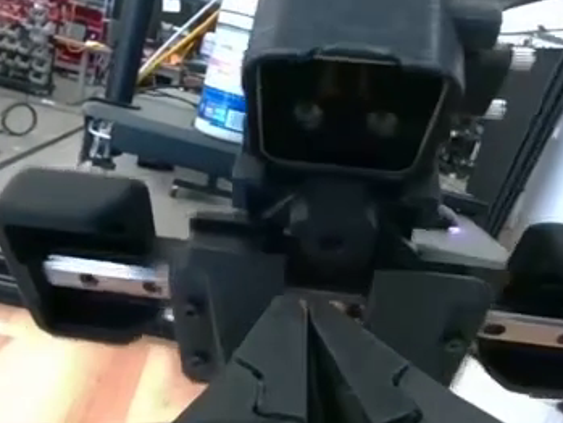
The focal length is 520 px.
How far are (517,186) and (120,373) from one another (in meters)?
3.83

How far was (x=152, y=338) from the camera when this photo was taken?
0.50m

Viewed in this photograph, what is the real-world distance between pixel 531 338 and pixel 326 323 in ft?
0.30

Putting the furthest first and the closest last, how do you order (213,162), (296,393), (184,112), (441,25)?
(184,112), (213,162), (441,25), (296,393)

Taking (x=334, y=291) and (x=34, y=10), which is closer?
(x=334, y=291)

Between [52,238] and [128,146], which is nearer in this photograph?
[52,238]

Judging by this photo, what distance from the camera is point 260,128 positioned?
134 millimetres

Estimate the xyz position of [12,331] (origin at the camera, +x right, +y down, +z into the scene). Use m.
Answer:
(-0.236, 0.105, 0.444)

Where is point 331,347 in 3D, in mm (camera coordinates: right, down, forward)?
(8, 21, 81)

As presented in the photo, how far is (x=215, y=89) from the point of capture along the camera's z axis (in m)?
0.78

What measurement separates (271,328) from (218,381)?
0.02 metres

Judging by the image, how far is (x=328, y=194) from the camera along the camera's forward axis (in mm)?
146

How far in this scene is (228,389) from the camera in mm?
66

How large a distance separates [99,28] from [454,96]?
5.28 m

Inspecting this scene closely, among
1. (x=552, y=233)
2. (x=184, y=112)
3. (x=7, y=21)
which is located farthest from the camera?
(x=7, y=21)

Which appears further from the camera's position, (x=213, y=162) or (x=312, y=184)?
(x=213, y=162)

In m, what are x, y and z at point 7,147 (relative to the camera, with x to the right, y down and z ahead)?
(-1.774, -0.411, 3.309)

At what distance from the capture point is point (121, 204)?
0.14m

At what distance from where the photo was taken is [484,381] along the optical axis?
41.9cm

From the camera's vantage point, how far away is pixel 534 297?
15.3 cm

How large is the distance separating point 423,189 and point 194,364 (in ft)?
0.27

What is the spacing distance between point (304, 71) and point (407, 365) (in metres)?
0.07

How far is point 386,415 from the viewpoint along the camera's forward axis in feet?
0.20
